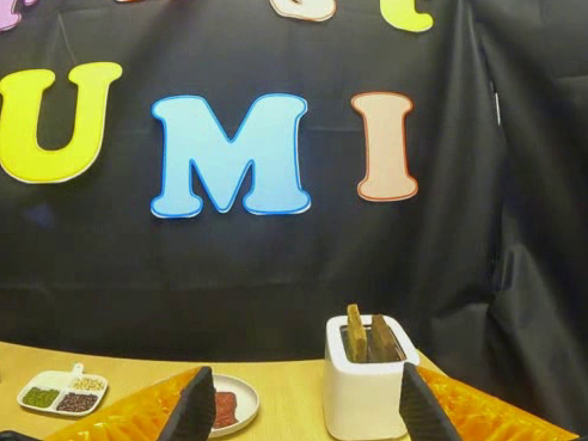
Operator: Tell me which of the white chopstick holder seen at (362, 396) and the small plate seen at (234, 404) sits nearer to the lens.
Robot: The white chopstick holder.
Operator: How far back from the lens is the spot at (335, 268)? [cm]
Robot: Approx. 92.0 cm.
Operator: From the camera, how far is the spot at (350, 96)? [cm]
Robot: Approx. 91.2 cm.
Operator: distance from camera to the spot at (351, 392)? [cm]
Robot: Approx. 44.2 cm.
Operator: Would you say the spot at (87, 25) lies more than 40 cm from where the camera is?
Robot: Yes.
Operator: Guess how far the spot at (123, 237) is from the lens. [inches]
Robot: Approx. 31.7 in.
